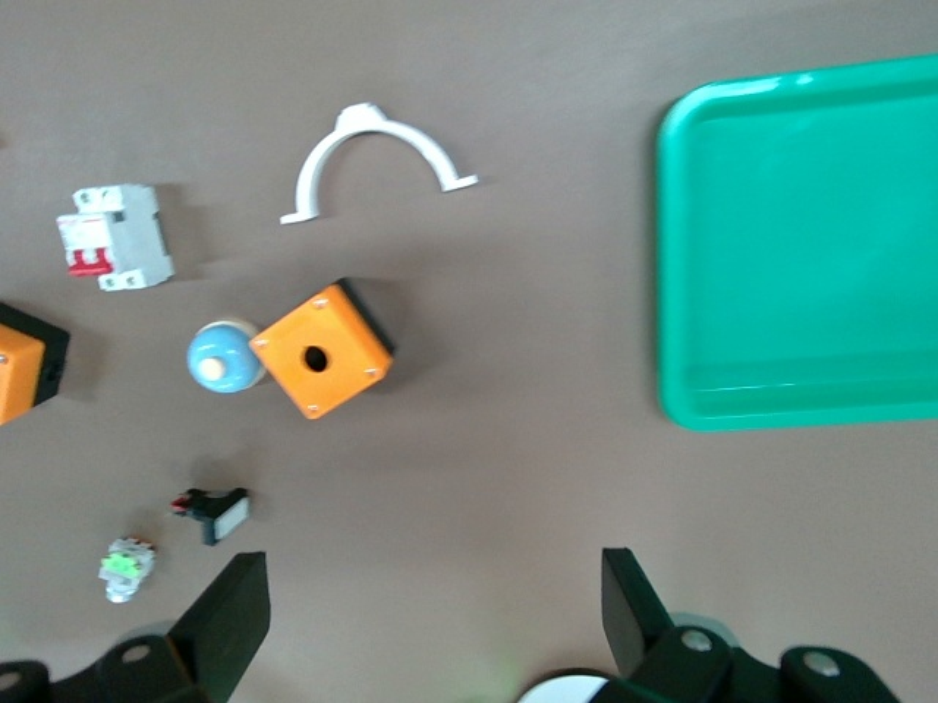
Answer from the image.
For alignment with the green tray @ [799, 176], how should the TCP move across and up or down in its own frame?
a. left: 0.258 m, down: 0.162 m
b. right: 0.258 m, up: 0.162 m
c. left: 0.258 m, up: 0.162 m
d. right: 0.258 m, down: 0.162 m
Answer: b.
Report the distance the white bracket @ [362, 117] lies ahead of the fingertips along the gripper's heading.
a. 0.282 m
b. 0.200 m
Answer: a.
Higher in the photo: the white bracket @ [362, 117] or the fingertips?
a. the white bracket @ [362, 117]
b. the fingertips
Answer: a.
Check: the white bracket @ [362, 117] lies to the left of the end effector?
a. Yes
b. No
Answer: a.
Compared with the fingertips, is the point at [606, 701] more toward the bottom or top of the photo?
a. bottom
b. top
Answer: a.
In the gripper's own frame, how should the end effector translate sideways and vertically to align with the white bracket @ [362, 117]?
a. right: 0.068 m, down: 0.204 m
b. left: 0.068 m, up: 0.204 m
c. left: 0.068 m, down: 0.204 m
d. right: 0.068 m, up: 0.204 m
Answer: b.
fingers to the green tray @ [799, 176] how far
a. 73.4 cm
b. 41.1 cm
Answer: b.
